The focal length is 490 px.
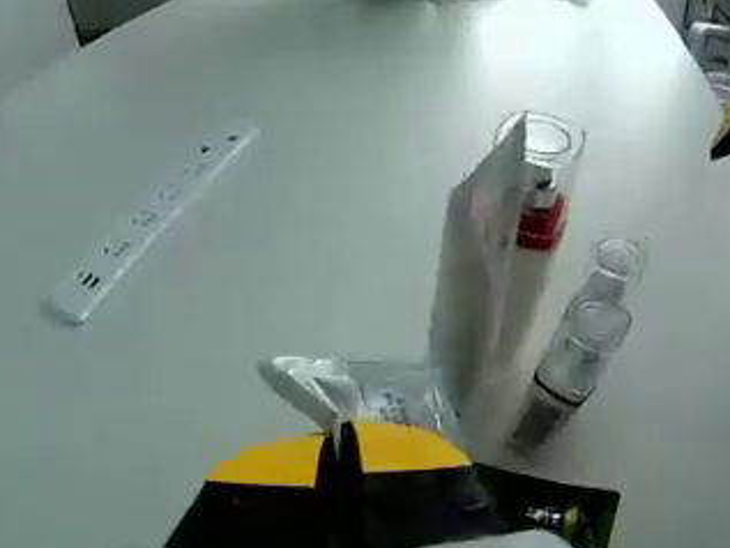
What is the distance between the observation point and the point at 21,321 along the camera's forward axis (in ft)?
1.112

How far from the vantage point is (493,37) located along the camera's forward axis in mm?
688

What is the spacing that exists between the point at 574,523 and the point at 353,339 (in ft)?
0.614

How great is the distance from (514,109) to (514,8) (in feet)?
1.421

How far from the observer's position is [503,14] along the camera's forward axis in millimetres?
770

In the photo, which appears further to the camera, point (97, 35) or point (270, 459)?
point (97, 35)

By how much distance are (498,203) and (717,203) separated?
1.279 ft

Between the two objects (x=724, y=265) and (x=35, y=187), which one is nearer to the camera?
(x=724, y=265)

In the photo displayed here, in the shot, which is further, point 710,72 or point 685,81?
point 710,72

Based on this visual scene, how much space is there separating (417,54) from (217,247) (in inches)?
17.18

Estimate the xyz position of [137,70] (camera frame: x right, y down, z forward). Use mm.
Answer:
(-376, -330, 688)

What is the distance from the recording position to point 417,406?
13.6 cm

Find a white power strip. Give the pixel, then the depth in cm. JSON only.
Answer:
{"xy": [148, 226], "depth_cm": 41.4}

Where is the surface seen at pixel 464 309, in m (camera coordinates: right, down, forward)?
(0.038, 0.014, 0.184)

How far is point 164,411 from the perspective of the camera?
29.1 centimetres

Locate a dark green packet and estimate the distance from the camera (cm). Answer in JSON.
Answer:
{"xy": [556, 521], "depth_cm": 22.9}

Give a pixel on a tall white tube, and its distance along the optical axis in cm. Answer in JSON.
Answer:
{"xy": [477, 272], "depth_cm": 17.0}

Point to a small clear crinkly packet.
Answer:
[360,392]

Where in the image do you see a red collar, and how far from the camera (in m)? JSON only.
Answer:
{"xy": [540, 222], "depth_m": 0.208}

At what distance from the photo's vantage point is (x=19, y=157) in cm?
52.3

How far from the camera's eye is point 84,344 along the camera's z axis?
326 mm

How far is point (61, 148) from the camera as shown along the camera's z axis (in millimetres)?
528
